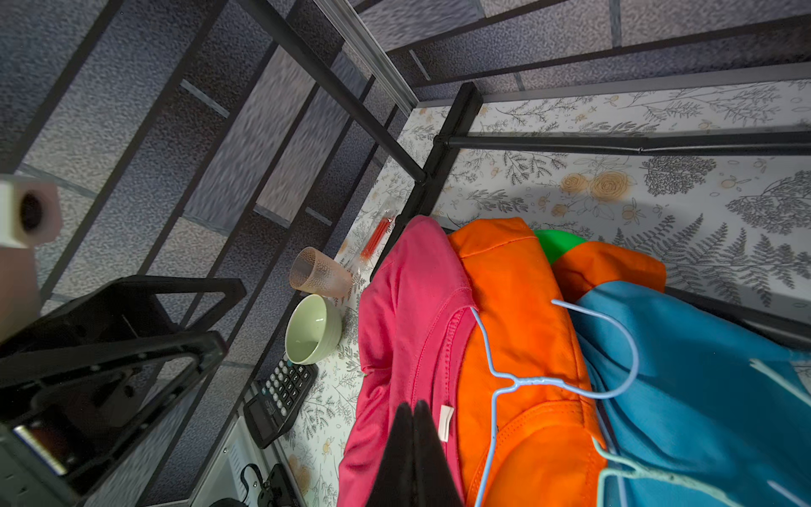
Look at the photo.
The pink fabric t-shirt at (415, 323) — how far ahead of the fingertips along the approach axis in cm? -> 18.7
how far is the pink fabric t-shirt at (415, 323) off the gripper centerline, left or right in cm? -> right 0.5
